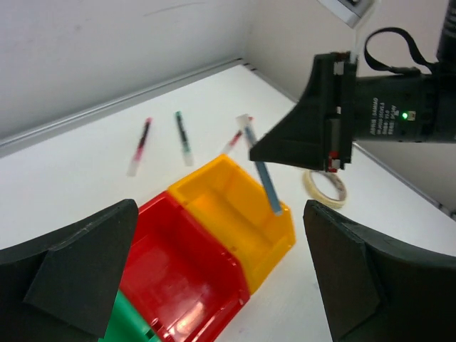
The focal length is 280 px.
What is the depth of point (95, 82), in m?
0.553
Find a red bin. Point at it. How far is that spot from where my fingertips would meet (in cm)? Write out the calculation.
Where the fingertips would meet: pixel (219, 205), depth ≈ 14.9 cm
Red bin: pixel (184, 283), depth ≈ 38.4 cm
Forward = object depth - fingertip depth = 38.4 - 14.9 = 23.5 cm
Right of the fingertips ≈ -5.8 cm
Down from the fingertips ≈ 13.4 cm
Straight-line distance = √(forward² + right² + down²) = √(23.5² + (-5.8)² + 13.4²) = 27.7 cm
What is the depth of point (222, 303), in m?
0.345
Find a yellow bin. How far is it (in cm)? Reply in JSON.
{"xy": [219, 194], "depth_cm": 48.9}
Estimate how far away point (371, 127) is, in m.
0.224
